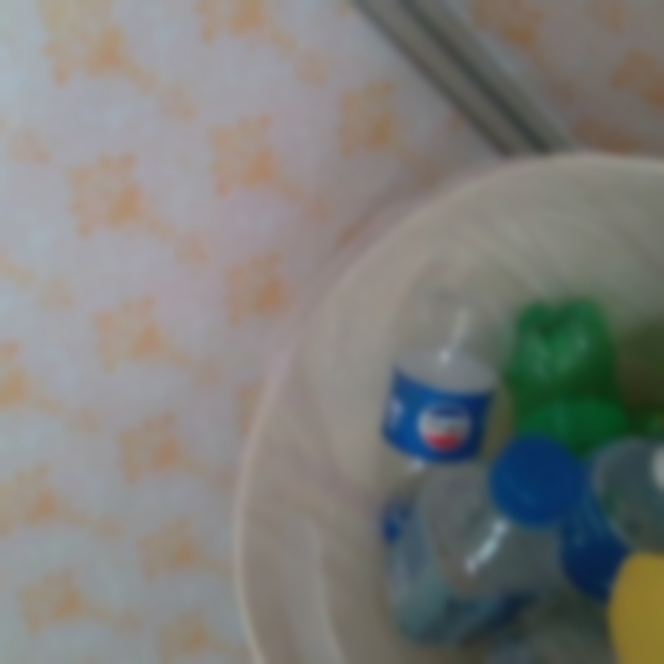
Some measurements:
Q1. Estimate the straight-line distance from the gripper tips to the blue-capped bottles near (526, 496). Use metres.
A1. 0.18

